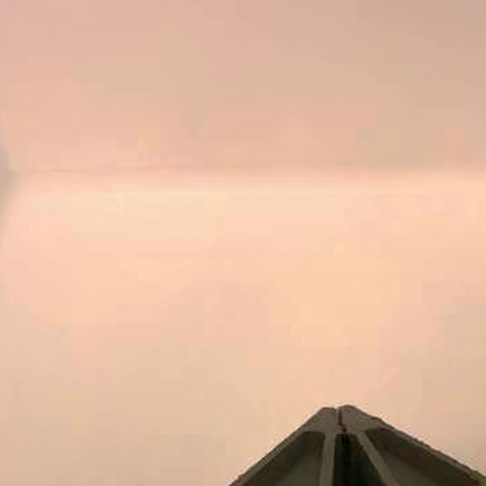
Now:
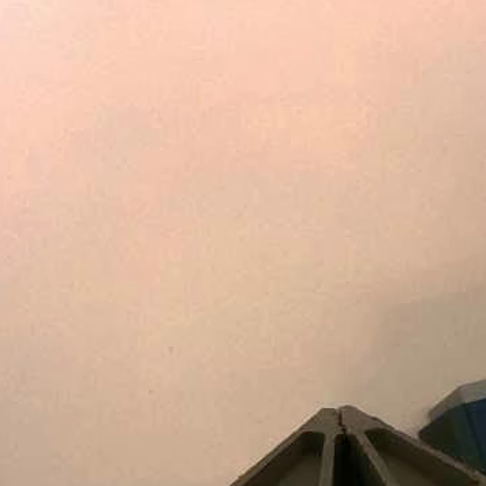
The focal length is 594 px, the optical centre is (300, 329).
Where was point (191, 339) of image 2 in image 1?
hidden
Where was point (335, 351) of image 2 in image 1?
out of view
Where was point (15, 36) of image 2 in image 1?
[175, 211]
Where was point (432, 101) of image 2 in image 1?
out of view
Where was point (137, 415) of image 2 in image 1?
out of view
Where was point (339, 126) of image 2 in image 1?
[430, 309]
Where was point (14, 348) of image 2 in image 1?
[130, 457]
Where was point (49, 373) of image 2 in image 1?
[156, 483]
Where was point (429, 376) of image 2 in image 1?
out of view
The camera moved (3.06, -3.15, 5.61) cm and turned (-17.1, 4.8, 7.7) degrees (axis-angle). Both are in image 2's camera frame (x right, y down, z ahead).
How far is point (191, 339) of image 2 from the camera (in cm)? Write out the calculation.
Match in image 1: hidden, so can't triangulate
Depth by eye ≈ 41.1 cm
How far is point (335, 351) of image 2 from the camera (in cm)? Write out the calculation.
Match in image 1: out of view, so can't triangulate
Depth by eye ≈ 41.1 cm
